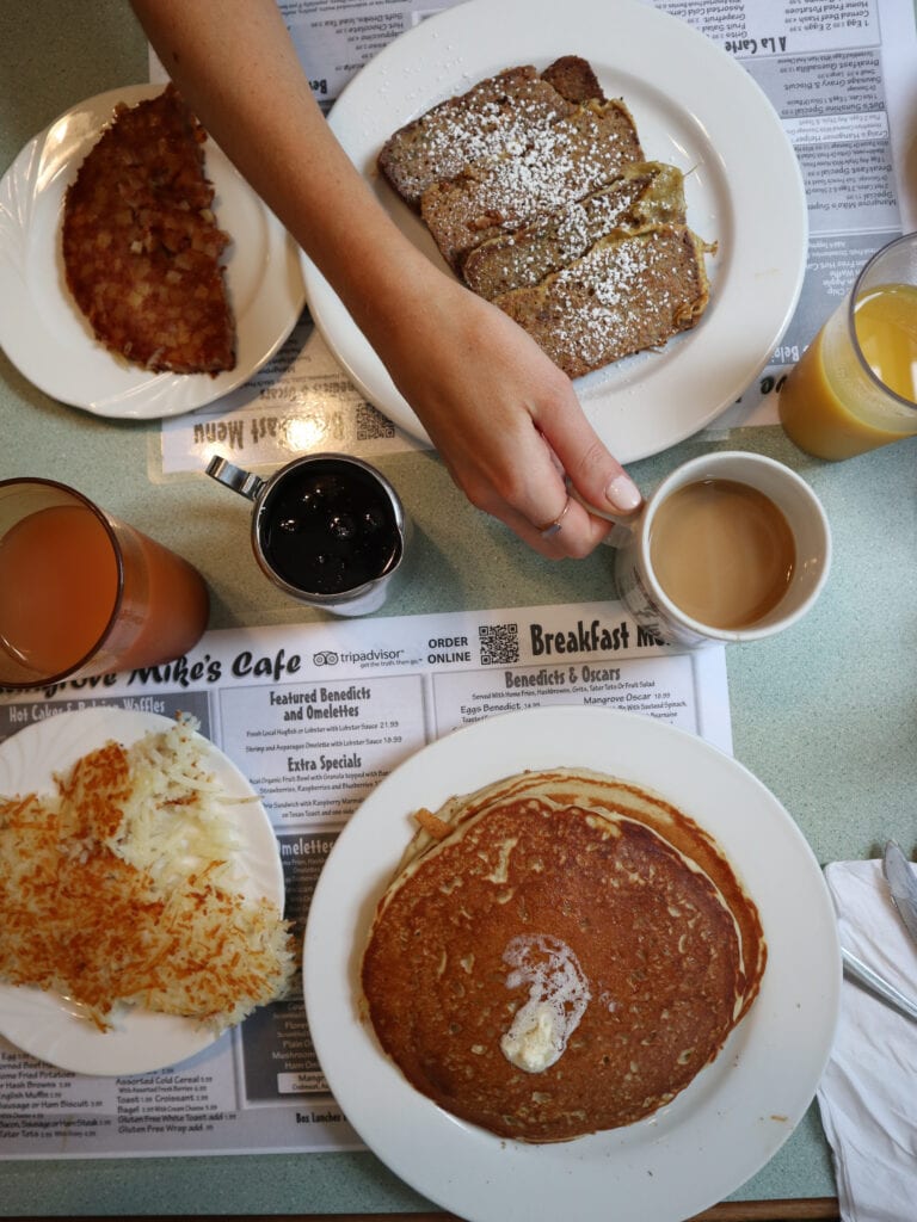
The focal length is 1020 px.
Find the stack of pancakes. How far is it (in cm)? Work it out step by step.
Position in the image: (560, 956)
Endpoints: (365, 1011), (751, 901)
Span in the image = √((751 − 365)² + (1011 − 901)²) = 401 px
Physical span ≈ 18.7 cm
Depth = focal length × physical span / span in the image = 1020 × 18.7 / 401 = 47.6 cm
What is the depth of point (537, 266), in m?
0.51
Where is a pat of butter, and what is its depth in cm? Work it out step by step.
Position in the image: (543, 1001)
Endpoints: (537, 1072), (549, 933)
Span in the image = √((549 − 537)² + (1072 − 933)²) = 140 px
Physical span ≈ 6.3 cm
Depth = focal length × physical span / span in the image = 1020 × 6.3 / 140 = 45.9 cm
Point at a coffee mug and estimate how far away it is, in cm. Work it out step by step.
Position in the image: (722, 551)
Endpoints: (620, 596), (823, 510)
Span in the image = √((823 − 620)² + (596 − 510)²) = 220 px
Physical span ≈ 10.4 cm
Depth = focal length × physical span / span in the image = 1020 × 10.4 / 220 = 48.2 cm
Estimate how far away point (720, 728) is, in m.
0.53
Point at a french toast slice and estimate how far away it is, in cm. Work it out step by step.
Position in the image: (614, 298)
Endpoints: (528, 333), (709, 247)
Span in the image = √((709 − 528)² + (333 − 247)²) = 200 px
Physical span ≈ 9.9 cm
Depth = focal length × physical span / span in the image = 1020 × 9.9 / 200 = 50.5 cm
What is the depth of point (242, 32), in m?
0.47
